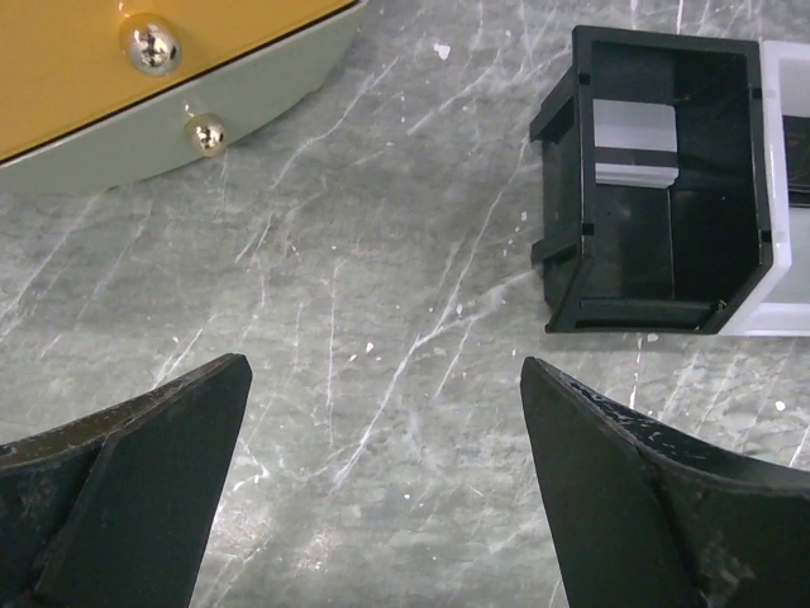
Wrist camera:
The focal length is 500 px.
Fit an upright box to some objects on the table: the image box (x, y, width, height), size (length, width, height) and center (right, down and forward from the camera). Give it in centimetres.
1. black plastic bin: [530, 27, 242, 306]; [17.6, 12.2, 8.0]; [15.2, -7.1, 32.6] cm

